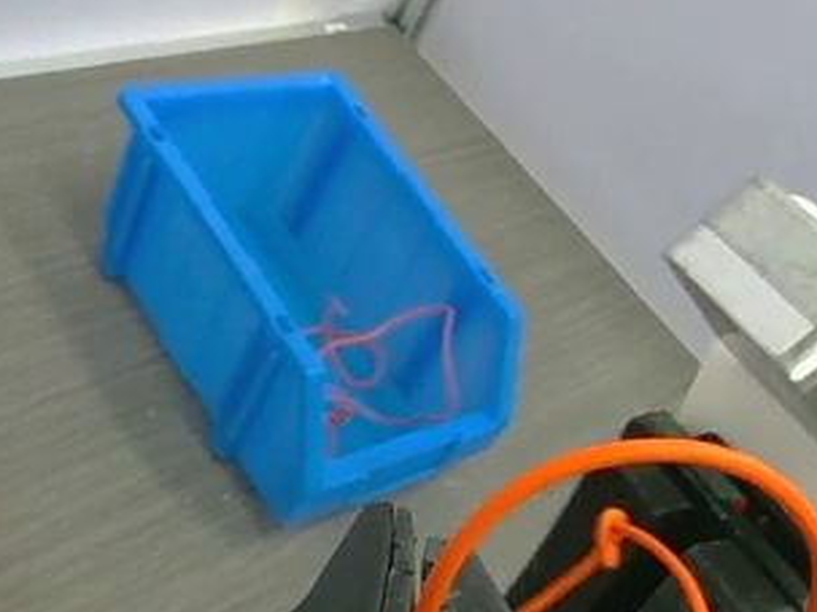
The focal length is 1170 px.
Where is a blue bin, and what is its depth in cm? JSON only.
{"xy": [333, 311], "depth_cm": 74.8}
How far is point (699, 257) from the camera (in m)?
0.210
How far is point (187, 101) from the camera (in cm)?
64.8
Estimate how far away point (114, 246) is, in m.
0.672
